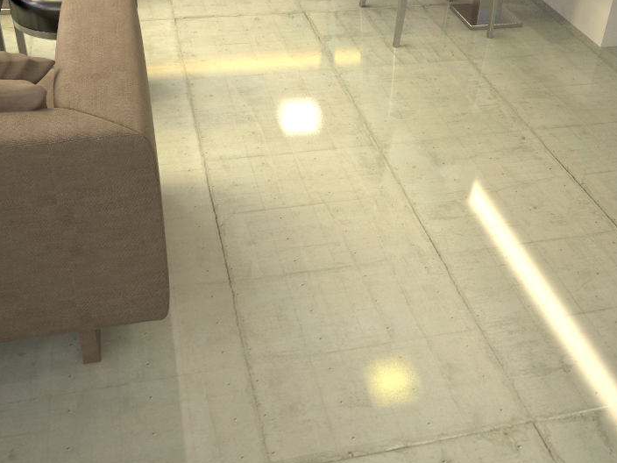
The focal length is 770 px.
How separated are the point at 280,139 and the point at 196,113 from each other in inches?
13.5

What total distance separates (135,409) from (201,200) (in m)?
0.78

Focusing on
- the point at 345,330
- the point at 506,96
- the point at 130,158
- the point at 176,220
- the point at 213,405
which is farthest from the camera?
the point at 506,96

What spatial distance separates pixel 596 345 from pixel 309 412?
74 cm

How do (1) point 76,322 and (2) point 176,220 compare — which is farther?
(2) point 176,220

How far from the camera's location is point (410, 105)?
285cm

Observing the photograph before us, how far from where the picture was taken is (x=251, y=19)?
11.2ft

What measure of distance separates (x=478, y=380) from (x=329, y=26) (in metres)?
2.03

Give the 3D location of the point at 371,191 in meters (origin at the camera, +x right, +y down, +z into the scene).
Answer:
(0.20, -0.12, 2.40)

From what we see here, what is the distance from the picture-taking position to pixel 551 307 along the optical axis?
2.02m

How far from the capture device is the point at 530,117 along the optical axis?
280 cm

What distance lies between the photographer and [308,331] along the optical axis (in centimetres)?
193

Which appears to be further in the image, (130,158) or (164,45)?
(164,45)

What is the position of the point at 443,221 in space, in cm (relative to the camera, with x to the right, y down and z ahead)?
(40, -3, 230)

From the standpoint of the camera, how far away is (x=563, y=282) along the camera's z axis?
6.88 ft

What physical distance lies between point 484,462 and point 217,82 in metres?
1.81

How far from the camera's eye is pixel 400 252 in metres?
2.17

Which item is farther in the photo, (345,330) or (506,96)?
(506,96)

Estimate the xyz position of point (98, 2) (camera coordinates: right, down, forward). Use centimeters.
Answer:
(-53, -58, 193)

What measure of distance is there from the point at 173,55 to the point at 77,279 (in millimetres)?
1687

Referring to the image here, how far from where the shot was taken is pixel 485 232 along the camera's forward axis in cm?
226

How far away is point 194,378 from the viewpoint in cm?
181

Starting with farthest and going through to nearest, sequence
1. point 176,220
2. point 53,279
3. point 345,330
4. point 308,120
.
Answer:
point 308,120 > point 176,220 > point 345,330 > point 53,279
